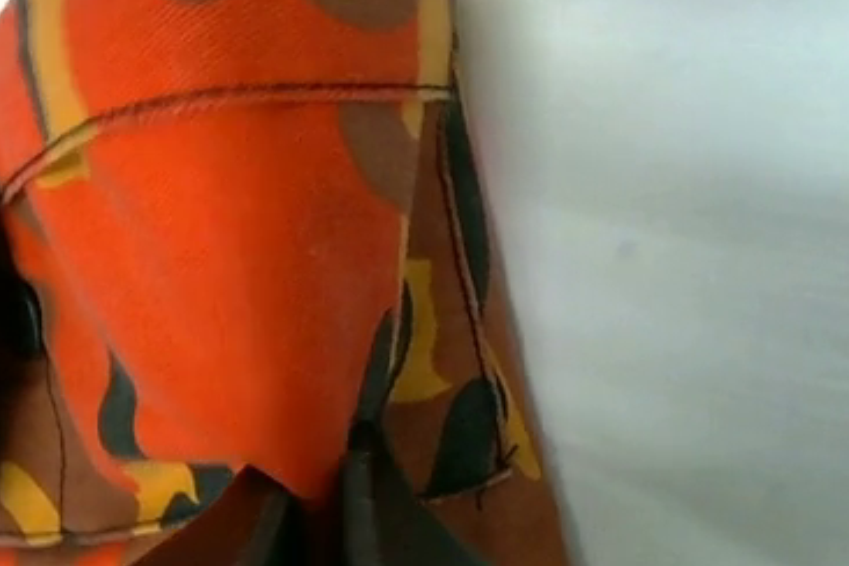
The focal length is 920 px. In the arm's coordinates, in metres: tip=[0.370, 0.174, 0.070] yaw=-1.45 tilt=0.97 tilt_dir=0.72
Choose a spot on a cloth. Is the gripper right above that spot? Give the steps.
Cloth: pixel (242, 228)
Where the gripper would land: (462, 405)
Offset right in the image ~ 0.006 m (measured in the arm's xy plane; from this camera angle, the point appears left of the landing spot)
Offset up in the image ~ 0.035 m
Image right, in the arm's axes = (cos(yaw), sin(yaw)) = (cos(-1.45), sin(-1.45)) = (0.121, -0.993)
Image up, in the arm's axes = (-sin(yaw), cos(yaw)) = (0.993, 0.121)
Move = offset right * image right + offset up * image up = 0.006 * (0.121, -0.993) + 0.035 * (0.993, 0.121) = (0.035, -0.002) m
Target = tip + move = (0.370, 0.174) + (0.035, -0.002) = (0.405, 0.172) m
Length of the move = sqrt(0.035**2 + (-0.002)**2) = 0.035 m
Lined up (within 0.02 m)? 0.035 >= 0.02, so no
